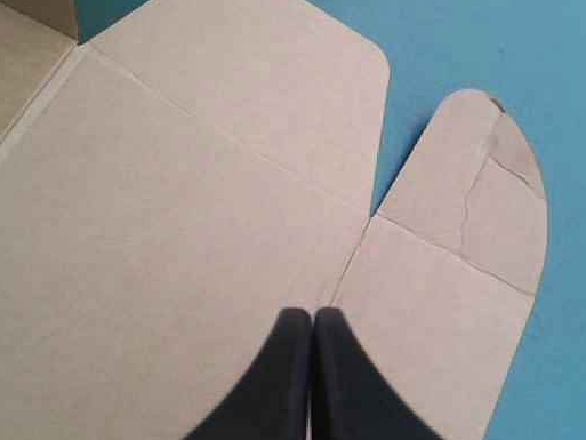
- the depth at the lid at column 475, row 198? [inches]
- 12.8 in
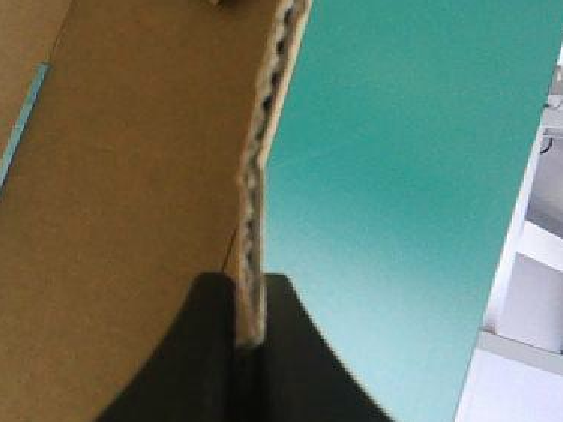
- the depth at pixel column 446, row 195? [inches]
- 19.1 in
